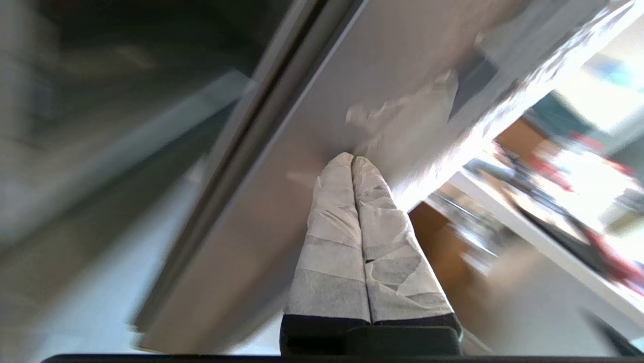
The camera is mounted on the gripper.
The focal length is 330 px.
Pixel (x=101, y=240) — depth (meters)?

approx. 0.32 m

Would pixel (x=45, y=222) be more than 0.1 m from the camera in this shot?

yes

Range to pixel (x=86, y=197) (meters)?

approx. 0.33 m

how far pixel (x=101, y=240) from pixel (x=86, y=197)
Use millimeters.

approx. 46 mm

